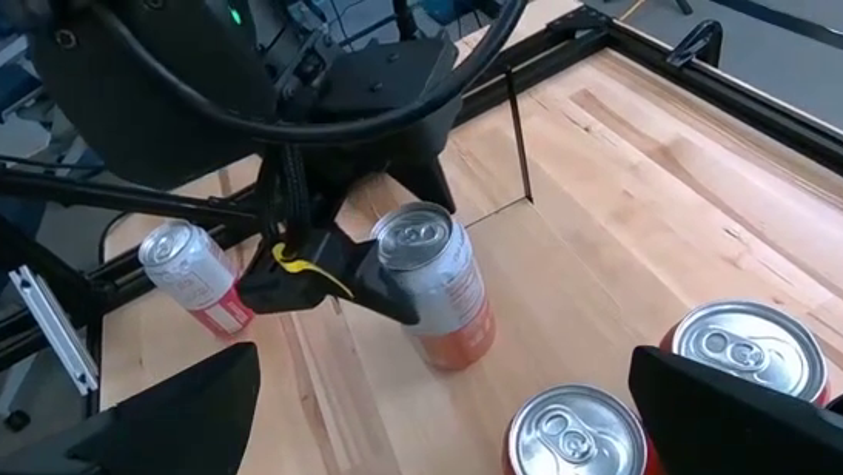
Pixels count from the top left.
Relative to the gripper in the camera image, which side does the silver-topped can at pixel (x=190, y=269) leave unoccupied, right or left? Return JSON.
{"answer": "right"}
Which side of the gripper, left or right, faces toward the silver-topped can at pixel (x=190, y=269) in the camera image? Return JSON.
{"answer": "left"}
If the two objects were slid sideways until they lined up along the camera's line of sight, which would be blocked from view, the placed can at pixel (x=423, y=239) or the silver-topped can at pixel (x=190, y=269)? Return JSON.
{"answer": "the silver-topped can"}
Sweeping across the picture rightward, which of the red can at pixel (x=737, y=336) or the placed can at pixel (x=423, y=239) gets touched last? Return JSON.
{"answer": "the red can"}
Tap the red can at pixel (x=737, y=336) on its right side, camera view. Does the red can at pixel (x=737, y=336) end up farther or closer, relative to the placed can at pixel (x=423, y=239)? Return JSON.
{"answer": "closer"}
